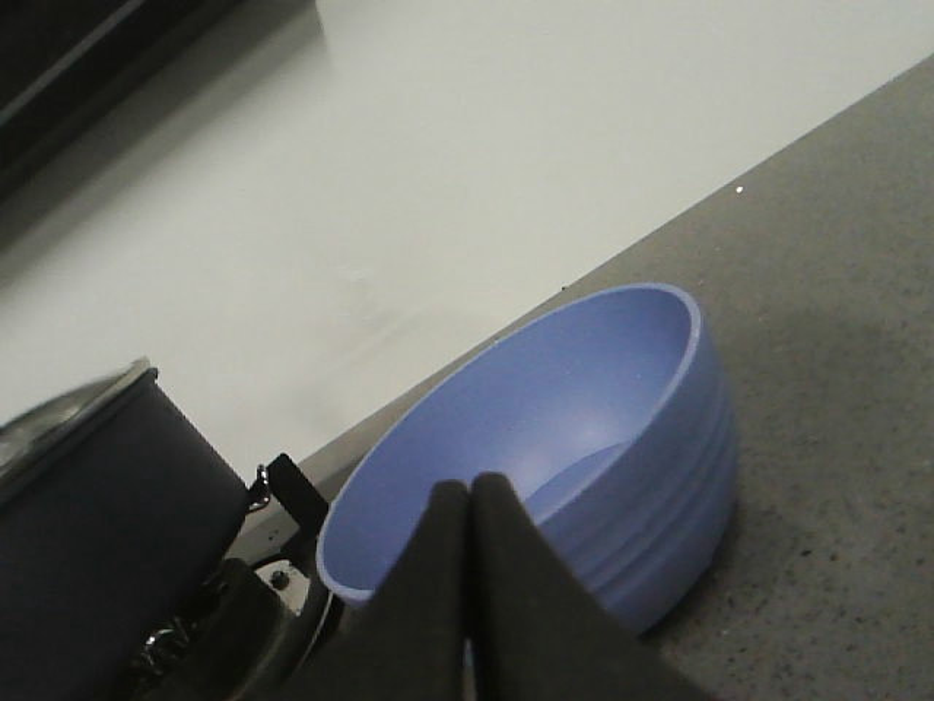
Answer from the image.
> Looking at the image, is the light blue bowl seen at (599, 408) situated on the gripper's left or right?
Hmm, right.
> What's the z-distance of the light blue bowl seen at (599, 408) from the camera, in cm?
31.2 centimeters from the camera.
